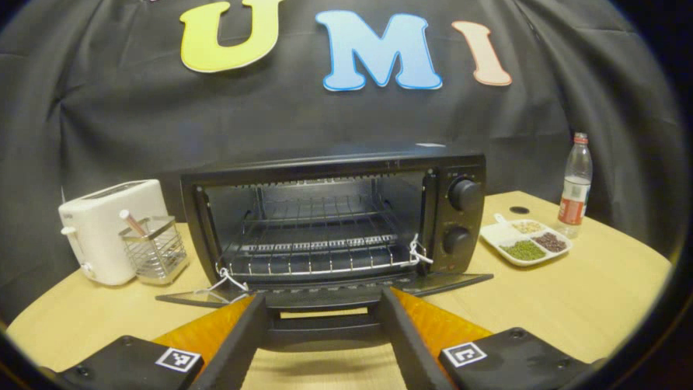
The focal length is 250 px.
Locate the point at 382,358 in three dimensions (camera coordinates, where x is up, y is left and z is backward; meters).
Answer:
(-0.198, -0.045, -0.210)

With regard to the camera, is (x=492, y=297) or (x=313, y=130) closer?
(x=492, y=297)

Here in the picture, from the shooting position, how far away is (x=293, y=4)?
531mm

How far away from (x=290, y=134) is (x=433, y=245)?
19.22 inches

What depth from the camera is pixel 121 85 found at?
18.47 inches

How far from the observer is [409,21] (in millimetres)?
600

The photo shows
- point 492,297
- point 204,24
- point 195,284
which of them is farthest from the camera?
point 204,24

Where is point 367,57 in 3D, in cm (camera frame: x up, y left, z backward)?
(44.4, -7.1, -61.0)

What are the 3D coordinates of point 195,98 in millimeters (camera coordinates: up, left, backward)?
(305, 414, -547)

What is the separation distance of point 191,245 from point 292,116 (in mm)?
458

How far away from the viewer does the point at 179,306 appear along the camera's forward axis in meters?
0.28

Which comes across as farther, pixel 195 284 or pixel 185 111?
pixel 185 111

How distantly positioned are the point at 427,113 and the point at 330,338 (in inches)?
27.47

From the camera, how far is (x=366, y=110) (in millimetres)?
641

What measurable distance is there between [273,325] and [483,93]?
34.84 inches

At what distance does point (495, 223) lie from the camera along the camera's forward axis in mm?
500

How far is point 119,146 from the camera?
1.711 ft

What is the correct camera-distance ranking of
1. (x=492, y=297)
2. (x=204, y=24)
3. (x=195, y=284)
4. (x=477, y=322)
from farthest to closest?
1. (x=204, y=24)
2. (x=195, y=284)
3. (x=492, y=297)
4. (x=477, y=322)

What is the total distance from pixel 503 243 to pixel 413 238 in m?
0.21

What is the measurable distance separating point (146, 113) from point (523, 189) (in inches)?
52.37

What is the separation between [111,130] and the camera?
1.637 ft

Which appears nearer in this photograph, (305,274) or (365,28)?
(305,274)

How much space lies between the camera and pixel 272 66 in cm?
56.8
